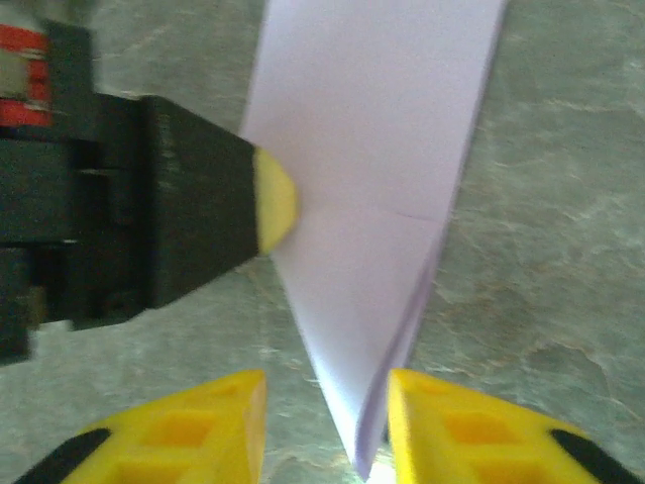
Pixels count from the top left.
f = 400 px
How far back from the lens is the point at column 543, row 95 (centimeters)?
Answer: Approximately 12.9 centimetres.
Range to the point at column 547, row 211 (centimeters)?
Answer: Roughly 12.7 centimetres.
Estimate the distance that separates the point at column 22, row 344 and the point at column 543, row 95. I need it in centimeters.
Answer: Approximately 15.7 centimetres.
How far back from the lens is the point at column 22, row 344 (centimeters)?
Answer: Estimated at 7.4 centimetres.
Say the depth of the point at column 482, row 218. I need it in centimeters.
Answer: 13.5 centimetres or so.
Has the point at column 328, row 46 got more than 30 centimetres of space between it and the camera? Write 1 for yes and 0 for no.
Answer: 0
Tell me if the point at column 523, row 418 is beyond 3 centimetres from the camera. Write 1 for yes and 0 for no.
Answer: 1
